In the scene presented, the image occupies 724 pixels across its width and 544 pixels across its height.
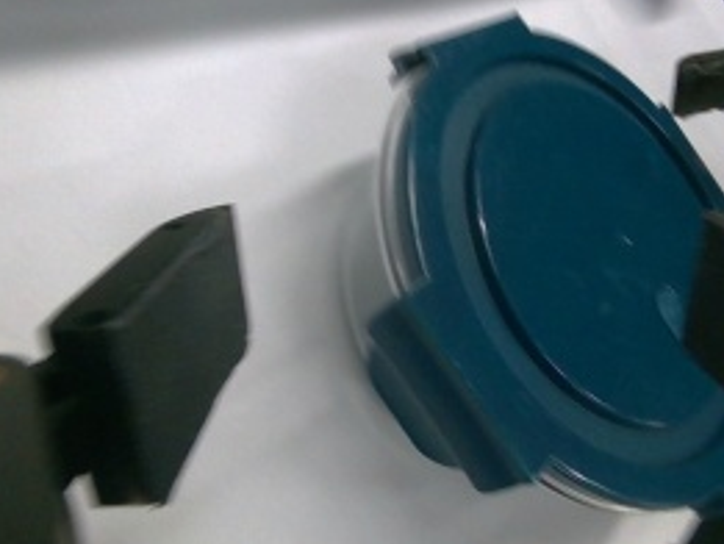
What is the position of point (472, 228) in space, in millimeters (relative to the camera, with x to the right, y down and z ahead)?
(28, -11, 148)

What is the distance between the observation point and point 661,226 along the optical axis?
186 millimetres

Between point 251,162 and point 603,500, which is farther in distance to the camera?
point 251,162

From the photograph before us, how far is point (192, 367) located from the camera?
8.8 cm

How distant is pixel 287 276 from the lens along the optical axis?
19.6 cm

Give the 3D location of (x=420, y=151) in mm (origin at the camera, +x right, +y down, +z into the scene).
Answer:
(15, -30, 148)

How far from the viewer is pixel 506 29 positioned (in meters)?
0.181

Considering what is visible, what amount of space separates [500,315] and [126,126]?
12.6cm

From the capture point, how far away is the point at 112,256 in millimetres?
172

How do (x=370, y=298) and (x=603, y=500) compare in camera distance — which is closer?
(x=603, y=500)

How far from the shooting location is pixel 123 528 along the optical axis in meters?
0.151

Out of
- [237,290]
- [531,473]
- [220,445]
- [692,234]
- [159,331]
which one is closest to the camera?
[159,331]

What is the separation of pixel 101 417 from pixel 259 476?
0.103m

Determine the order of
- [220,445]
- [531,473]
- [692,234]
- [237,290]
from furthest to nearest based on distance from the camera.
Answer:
1. [692,234]
2. [220,445]
3. [531,473]
4. [237,290]

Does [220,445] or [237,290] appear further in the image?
[220,445]

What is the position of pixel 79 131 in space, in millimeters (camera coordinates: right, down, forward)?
(-80, -40, 181)

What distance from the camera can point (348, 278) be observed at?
0.677ft

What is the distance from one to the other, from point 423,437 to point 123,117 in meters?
0.131

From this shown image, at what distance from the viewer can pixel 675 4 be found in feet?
1.384

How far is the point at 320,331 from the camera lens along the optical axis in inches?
7.65

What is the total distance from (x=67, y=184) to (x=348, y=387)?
0.324 ft

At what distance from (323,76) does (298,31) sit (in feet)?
0.066

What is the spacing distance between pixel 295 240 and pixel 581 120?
0.328 ft
